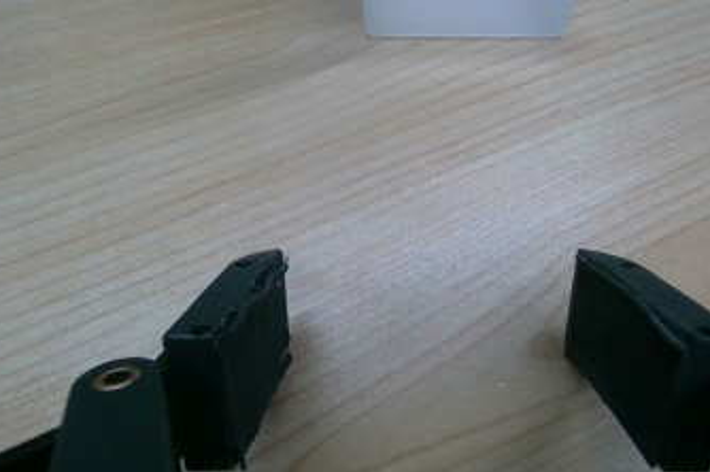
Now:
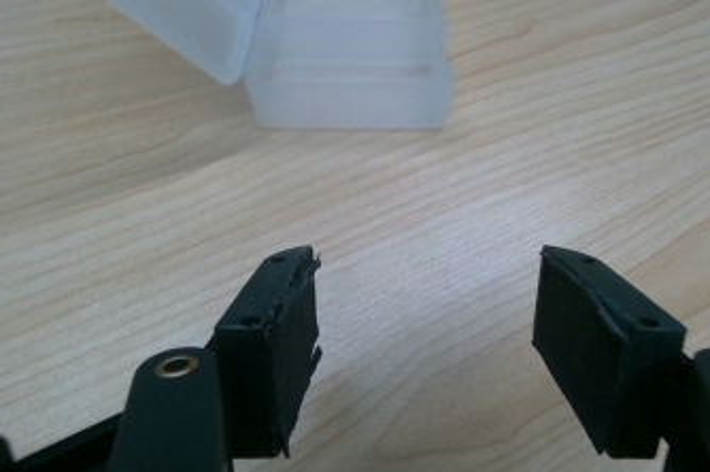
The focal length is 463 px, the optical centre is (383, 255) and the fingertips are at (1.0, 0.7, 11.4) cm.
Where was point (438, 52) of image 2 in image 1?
out of view
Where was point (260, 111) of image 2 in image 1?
[370, 21]
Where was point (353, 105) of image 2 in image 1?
[469, 11]
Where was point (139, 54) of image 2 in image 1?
out of view
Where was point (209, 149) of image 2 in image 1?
[317, 57]
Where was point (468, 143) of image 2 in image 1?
[591, 52]
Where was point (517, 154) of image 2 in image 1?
[646, 62]
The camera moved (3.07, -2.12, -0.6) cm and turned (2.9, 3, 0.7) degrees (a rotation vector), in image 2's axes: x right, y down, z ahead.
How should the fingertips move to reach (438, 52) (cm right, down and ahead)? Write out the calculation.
Same point in image 1: out of view, so can't triangulate
Estimated depth ≈ 19.8 cm
Right of the camera = (x - centre x) × depth / focal length = (438 - 383) × 19.8 / 463 = 2.4 cm
Down from the camera = (y - centre y) × depth / focal length = (52 - 255) × 19.8 / 463 = -8.7 cm
From the fingertips = (right, down, depth) - fingertips = (2.4, -8.7, 19.8) - (1.0, 0.7, 11.4) = (1.4, -9.4, 8.4) cm
Between the fingers? no
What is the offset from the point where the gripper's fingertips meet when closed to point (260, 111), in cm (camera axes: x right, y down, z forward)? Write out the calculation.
Same point in image 1: (370, 21)
Lens distortion: small
With the camera's turn undone = (370, 21) rotated by (-2.9, -3, -0.7) degrees = (344, 49)
Shift in x = 344 - 260 = 84 px
Pixels from centre = 344 - 383 = -39 px
Depth = (focal length × move right - pixels from centre × move ahead) / shift = (463 × 3.07 - (-39) × (-0.6)) / 84 = (1421.41 - 23.4) / 84 = 1398.01 / 84 = 16.6 cm
Right of the camera = (x - centre x) × depth / focal length = (260 - 383) × 16.6 / 463 = -4.4 cm
Down from the camera = (y - centre y) × depth / focal length = (111 - 255) × 16.6 / 463 = -5.2 cm
From the fingertips = (right, down, depth) - fingertips = (-4.4, -5.2, 16.6) - (1.0, 0.7, 11.4) = (-5.4, -5.9, 5.2) cm
Between the fingers? no
